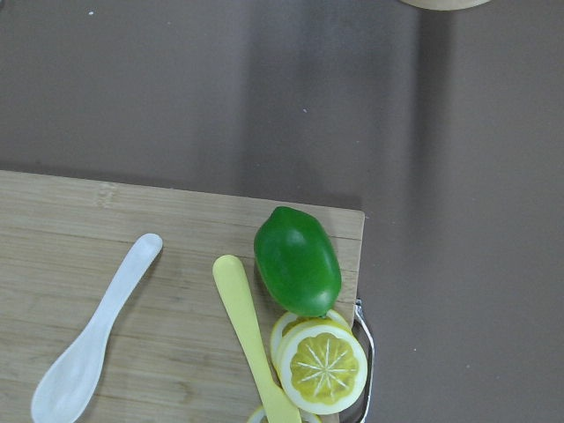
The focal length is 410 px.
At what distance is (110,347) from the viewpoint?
0.294m

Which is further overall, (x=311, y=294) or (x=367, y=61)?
(x=367, y=61)

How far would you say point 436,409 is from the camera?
29.3cm

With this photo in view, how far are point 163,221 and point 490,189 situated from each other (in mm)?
237

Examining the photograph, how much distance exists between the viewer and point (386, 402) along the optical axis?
29.5cm

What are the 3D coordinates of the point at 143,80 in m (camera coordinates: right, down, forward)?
(-0.107, -0.099, 0.311)

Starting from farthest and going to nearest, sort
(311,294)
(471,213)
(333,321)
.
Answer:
(471,213) > (333,321) > (311,294)

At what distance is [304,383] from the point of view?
0.268m

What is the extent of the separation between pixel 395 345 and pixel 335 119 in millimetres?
171

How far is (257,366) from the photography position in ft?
0.914

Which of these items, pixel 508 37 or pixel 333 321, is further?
pixel 508 37

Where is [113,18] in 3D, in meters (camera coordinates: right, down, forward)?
(-0.131, -0.148, 0.313)

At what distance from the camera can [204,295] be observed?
0.290 m

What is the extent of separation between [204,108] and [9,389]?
25.2 centimetres

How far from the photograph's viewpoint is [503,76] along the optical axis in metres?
0.296

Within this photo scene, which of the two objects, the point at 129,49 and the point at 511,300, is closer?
the point at 511,300

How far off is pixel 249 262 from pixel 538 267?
0.676 ft

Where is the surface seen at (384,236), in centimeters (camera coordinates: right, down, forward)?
(7.4, 1.9, 29.8)

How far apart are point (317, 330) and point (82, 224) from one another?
0.184 meters

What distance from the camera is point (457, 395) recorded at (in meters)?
0.292

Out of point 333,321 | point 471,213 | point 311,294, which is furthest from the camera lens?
point 471,213

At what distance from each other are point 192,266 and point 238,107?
0.401ft

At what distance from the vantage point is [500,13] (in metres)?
0.297
